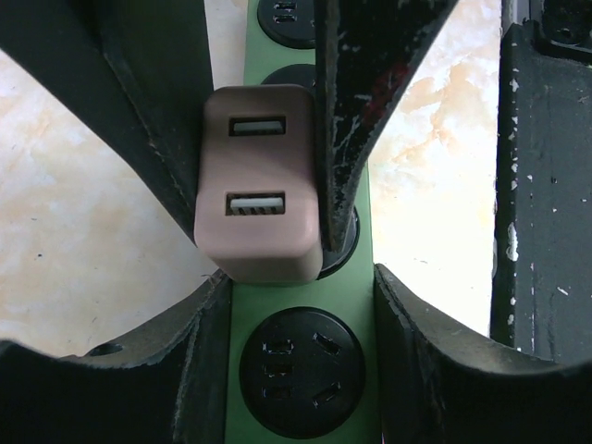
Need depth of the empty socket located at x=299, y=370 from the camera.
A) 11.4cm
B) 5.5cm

A

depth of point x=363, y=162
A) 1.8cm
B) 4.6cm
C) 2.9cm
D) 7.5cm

D

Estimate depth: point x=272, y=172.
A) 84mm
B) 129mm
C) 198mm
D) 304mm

A

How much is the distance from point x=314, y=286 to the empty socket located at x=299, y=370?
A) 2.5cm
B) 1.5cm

A

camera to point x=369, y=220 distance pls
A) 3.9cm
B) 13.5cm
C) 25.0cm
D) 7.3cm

B

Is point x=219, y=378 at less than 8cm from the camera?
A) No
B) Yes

A

